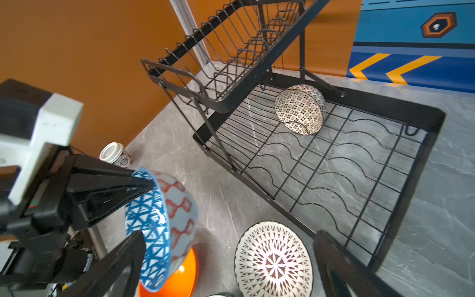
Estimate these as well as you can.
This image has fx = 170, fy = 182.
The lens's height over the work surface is 360 millimeters.
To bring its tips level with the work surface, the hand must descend 260 millimeters.
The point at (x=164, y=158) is 0 millimeters above the work surface.
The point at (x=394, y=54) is 48 millimeters above the work surface.
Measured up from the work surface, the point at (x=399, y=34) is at 91 millimeters.
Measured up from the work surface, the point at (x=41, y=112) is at 325 millimeters.
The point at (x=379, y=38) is 83 millimeters above the work surface.
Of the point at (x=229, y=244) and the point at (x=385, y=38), the point at (x=385, y=38) is higher.
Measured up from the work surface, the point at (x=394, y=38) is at 83 millimeters.
